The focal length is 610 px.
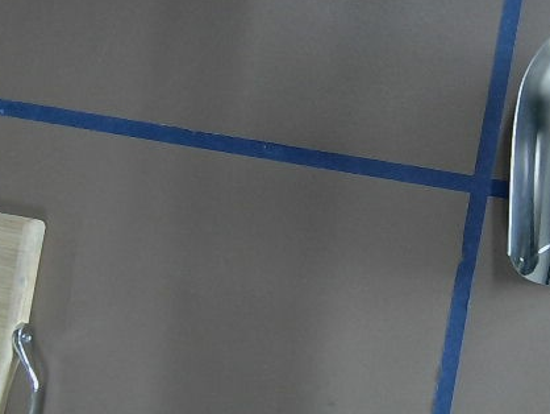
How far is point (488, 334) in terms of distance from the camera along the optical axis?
335 millimetres

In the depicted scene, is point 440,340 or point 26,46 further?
point 26,46

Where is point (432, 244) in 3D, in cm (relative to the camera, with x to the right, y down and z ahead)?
(9.0, 2.1, 34.1)

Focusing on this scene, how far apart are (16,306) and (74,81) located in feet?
0.447

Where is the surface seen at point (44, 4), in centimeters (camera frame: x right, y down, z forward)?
(-13.8, -12.1, 37.9)

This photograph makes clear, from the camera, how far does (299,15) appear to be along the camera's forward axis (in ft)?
1.170

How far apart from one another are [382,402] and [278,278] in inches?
3.64

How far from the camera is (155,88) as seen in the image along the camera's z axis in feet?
1.206

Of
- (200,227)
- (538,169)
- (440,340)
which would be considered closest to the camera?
(538,169)

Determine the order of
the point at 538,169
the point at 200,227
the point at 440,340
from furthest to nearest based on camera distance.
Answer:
1. the point at 200,227
2. the point at 440,340
3. the point at 538,169

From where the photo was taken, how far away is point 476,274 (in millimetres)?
337

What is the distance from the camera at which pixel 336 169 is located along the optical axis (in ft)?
1.151

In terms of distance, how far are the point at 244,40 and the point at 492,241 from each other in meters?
0.185

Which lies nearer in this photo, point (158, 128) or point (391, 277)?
point (391, 277)

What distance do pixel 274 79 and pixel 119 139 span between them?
99mm

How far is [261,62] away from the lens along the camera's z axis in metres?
0.359

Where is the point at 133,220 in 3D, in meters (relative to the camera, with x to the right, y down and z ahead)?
(-0.083, 0.008, 0.367)

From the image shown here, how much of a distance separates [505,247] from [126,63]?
24.5 cm

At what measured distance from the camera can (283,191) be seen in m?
0.355

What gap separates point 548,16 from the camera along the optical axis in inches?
13.23

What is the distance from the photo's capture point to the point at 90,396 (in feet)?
1.202

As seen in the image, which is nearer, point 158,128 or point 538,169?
point 538,169

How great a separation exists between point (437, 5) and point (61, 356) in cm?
30.1
